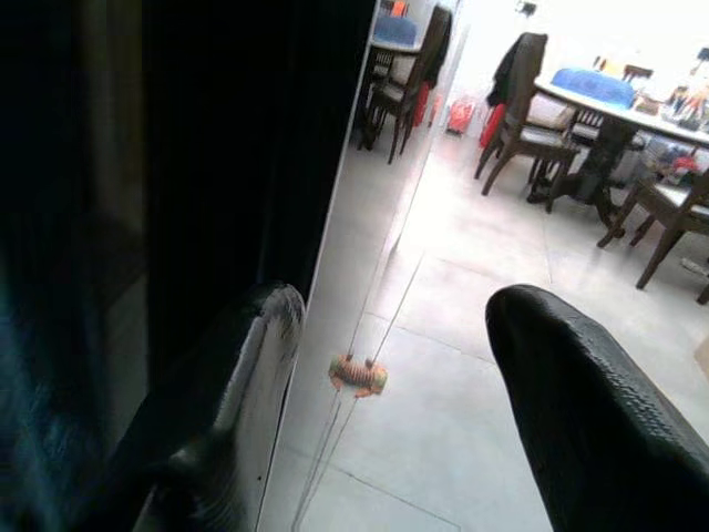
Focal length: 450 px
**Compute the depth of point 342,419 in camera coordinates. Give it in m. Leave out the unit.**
1.003

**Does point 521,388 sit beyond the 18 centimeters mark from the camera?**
Nope.

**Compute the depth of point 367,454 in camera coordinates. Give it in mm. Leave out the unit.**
953

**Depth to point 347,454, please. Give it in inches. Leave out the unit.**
37.2

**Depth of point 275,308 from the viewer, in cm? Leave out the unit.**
8.3

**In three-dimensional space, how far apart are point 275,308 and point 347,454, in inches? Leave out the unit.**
37.3

